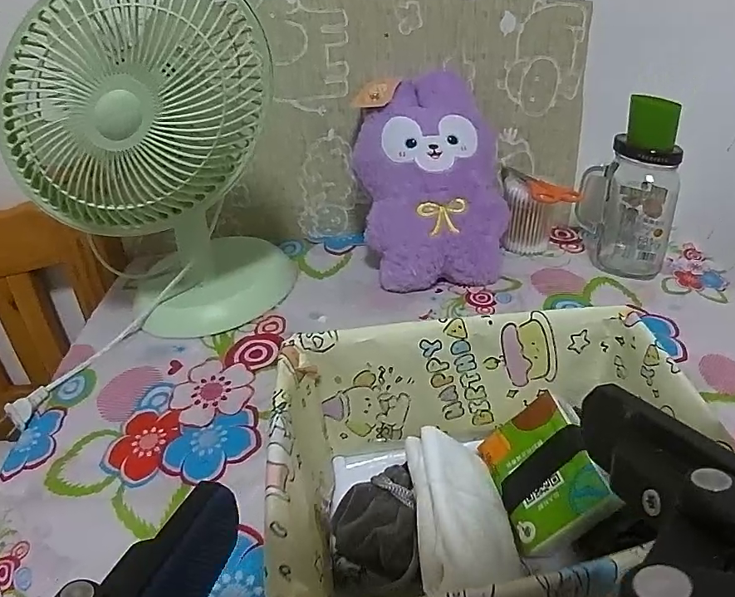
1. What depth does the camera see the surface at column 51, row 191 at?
From the lens, the surface at column 51, row 191 is about 33.3 cm away.
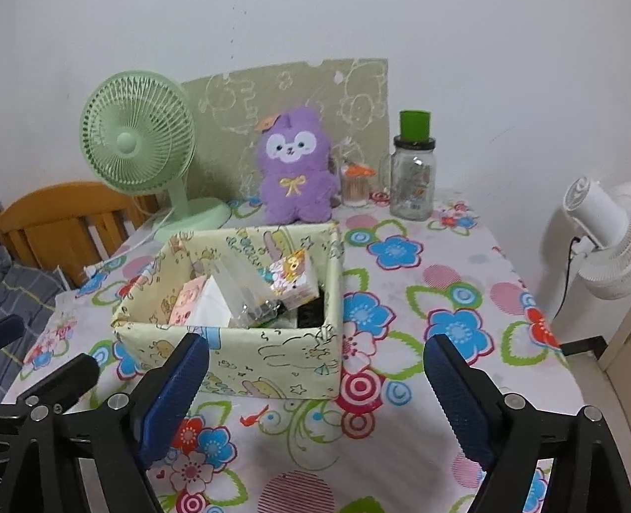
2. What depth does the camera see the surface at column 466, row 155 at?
From the lens, the surface at column 466, row 155 is about 57.3 cm away.
